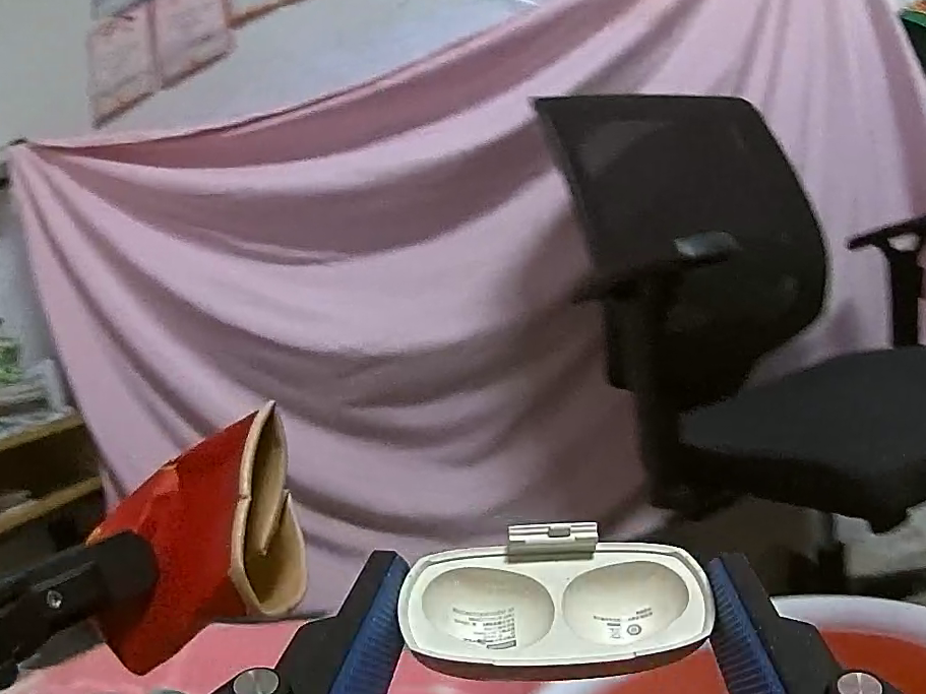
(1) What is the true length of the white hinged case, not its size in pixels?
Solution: I'd guess 5.7 cm.
